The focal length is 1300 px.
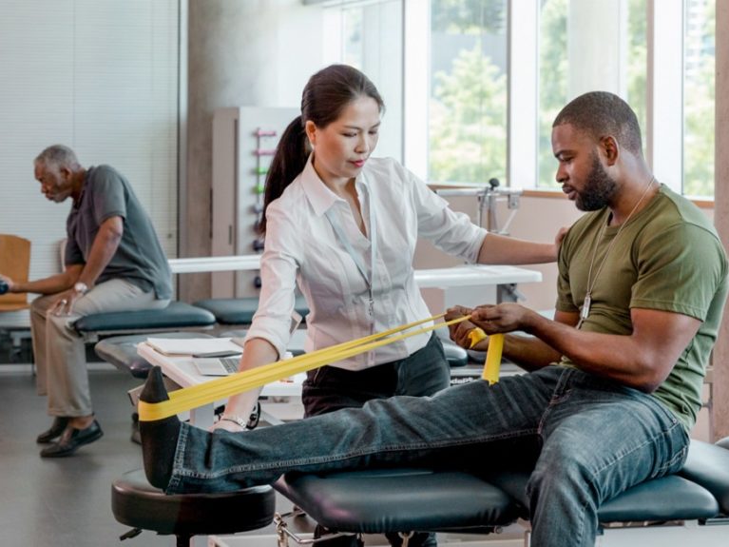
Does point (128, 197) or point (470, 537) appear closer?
point (470, 537)

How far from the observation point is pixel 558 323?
2464 millimetres

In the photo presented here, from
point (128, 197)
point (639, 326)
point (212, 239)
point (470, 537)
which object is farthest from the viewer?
point (212, 239)

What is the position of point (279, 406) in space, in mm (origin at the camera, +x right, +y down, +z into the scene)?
(-284, 447, 4371)

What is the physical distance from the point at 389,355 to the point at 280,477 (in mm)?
490

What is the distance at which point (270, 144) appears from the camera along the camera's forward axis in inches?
331

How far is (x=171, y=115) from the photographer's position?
8735 mm

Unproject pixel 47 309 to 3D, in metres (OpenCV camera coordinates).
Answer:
(-1.49, 0.17, 6.13)

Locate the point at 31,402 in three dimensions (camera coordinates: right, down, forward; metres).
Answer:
(-1.81, 0.70, 7.10)

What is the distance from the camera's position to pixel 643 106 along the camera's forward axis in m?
7.00

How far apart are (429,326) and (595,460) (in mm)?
630

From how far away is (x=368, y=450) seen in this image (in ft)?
8.38

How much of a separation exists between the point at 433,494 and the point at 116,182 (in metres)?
3.90

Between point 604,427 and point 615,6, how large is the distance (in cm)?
532

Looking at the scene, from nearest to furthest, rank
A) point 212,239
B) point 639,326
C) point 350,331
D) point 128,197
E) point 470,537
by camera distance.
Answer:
point 639,326
point 350,331
point 470,537
point 128,197
point 212,239

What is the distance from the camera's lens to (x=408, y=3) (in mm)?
9380

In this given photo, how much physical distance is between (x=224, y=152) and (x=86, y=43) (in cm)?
115

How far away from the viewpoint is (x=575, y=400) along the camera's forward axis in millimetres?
2562

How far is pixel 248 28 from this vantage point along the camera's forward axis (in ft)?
28.6

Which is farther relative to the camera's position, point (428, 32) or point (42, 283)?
point (428, 32)

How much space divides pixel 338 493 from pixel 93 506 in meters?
2.55

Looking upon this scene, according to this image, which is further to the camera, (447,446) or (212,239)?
(212,239)

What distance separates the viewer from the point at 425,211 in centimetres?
309
